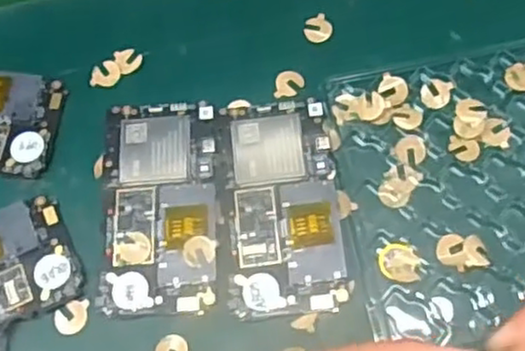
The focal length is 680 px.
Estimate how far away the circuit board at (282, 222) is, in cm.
39.1
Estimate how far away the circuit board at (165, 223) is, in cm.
39.4
